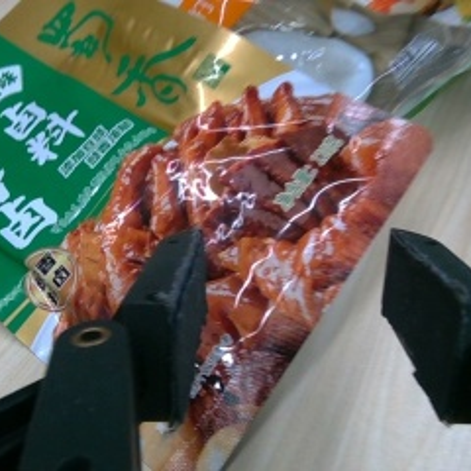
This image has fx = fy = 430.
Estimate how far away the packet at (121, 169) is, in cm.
18.5
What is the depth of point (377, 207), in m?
0.17
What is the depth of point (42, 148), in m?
0.19
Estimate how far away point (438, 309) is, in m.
0.08
